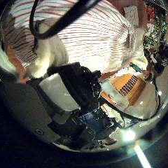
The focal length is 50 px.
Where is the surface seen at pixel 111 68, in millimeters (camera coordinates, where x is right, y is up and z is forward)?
(100, 51, 178)

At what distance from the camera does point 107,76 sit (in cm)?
30.6

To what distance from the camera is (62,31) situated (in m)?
0.047

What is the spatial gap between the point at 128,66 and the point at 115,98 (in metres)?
0.908

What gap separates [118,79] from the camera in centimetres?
461.1

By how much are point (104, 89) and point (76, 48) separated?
18.91 inches

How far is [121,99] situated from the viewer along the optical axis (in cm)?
40.8

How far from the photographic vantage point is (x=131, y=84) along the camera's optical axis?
4.192m

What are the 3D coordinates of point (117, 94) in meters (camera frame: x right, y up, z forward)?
(0.269, -0.116, 0.429)

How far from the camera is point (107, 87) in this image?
0.479 meters

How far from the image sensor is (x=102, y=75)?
0.829ft

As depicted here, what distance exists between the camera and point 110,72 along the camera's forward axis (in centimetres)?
27.7

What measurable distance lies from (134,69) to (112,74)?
1.017 m

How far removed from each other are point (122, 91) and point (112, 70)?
5414mm

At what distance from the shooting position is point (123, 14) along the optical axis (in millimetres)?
28

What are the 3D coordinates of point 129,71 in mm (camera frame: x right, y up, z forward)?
(968, 146, 899)
